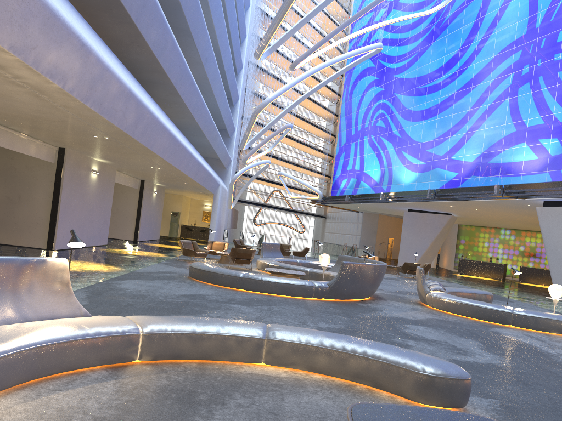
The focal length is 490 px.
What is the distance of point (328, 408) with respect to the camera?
4404 mm

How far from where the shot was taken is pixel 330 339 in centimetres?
541

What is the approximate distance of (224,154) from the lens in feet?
112

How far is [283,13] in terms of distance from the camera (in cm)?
1699

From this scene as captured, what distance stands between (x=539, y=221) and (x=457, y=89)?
32.8 feet

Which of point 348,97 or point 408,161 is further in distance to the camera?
point 348,97

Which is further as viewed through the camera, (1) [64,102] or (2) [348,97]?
(2) [348,97]

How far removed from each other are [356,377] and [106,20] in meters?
12.3

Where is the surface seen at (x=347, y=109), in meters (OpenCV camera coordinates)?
(5.62, -10.03, 41.37)

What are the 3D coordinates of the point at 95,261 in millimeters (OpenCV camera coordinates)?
(-5521, 1015, 14456)

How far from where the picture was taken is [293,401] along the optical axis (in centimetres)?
447

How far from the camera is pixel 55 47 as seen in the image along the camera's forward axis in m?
7.21

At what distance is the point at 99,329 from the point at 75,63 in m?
5.16

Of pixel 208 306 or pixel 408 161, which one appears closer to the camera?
pixel 208 306

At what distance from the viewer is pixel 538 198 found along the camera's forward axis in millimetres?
21290

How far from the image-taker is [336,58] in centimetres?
2577

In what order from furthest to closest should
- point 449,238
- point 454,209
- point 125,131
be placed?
point 449,238 > point 454,209 > point 125,131

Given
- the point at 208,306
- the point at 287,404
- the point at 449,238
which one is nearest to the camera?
the point at 287,404

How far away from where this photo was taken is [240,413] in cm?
404

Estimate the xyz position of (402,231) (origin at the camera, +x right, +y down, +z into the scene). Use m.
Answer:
(8.62, 0.28, 34.50)

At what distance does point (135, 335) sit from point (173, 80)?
42.0 feet

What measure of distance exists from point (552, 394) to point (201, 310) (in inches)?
211

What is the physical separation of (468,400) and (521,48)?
23418 millimetres
